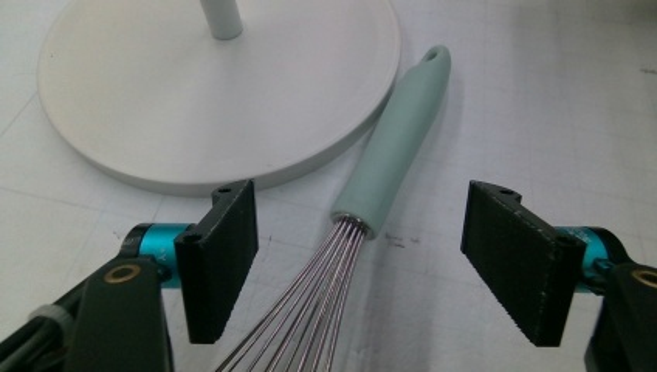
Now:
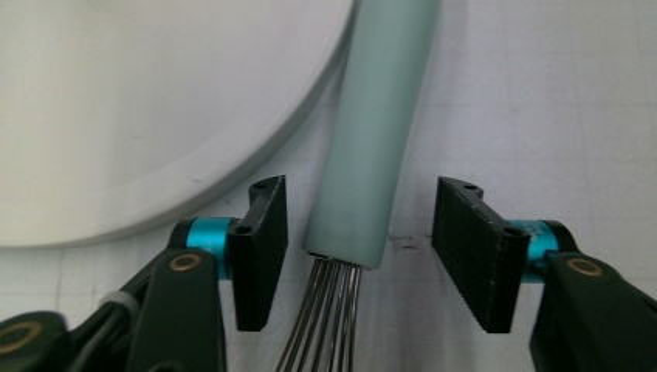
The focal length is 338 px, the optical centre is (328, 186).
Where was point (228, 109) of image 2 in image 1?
[300, 130]
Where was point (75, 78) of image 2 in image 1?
[213, 96]
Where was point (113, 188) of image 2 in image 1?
[216, 158]
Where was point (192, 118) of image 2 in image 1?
[276, 131]
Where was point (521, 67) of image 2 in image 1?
[495, 150]
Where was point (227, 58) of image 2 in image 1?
[306, 103]
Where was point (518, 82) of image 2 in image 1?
[491, 159]
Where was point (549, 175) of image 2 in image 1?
hidden
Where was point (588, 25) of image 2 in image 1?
[542, 135]
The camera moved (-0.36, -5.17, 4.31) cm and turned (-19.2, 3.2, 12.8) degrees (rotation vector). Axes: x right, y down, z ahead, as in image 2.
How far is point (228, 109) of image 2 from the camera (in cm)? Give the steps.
Same point in image 1: (300, 130)
Lens distortion: small
Corrected for the turn = (300, 130) rotated by (19.2, -3.2, -12.8) degrees = (249, 13)
Disparity in y = 13 − 109 = -96 px
Pixels from centre = 13 − 186 = -173 px
Depth = (focal length × move down − pixels from centre × move ahead) ÷ disparity = (338 × (-5.17) − (-173) × 4.31) ÷ (-96) = (-1747.46 − (-745.63)) ÷ (-96) = -1001.83 ÷ (-96) = 10.4 cm
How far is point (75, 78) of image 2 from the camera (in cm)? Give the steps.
Same point in image 1: (213, 96)
Lens distortion: small
Corrected for the turn = (213, 96) rotated by (19.2, -3.2, -12.8) degrees = (138, -8)
Disparity in y = -8 − 78 = -86 px
Pixels from centre = -8 − 186 = -194 px
Depth = (focal length × move down − pixels from centre × move ahead) ÷ disparity = (338 × (-5.17) − (-194) × 4.31) ÷ (-86) = (-1747.46 − (-836.14)) ÷ (-86) = -911.32 ÷ (-86) = 10.6 cm
